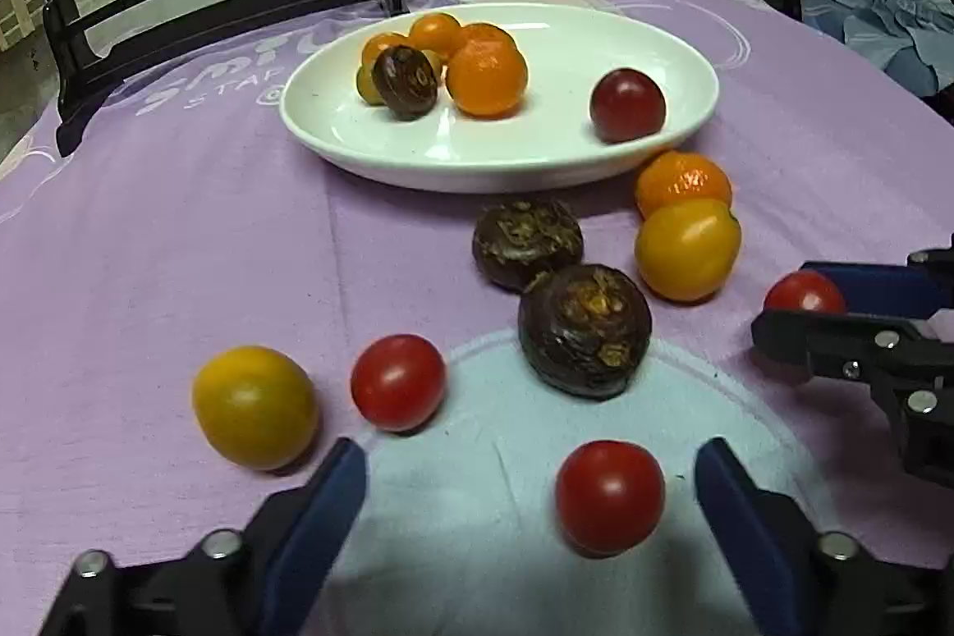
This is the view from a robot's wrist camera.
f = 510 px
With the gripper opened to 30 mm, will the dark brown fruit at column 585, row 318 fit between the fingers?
no
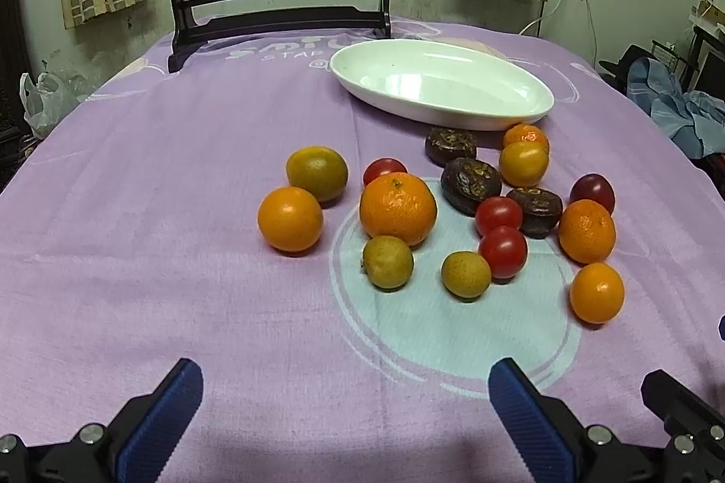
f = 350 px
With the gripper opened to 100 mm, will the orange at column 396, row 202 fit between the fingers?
yes
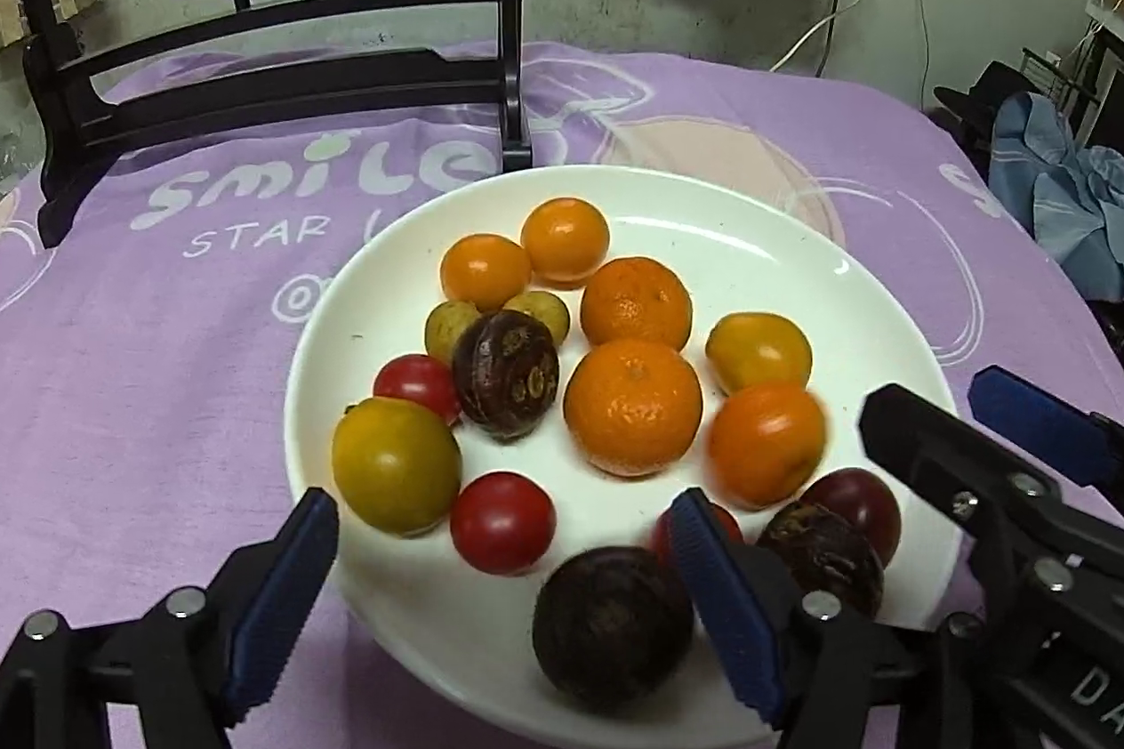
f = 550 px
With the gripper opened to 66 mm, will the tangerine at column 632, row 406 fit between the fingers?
yes
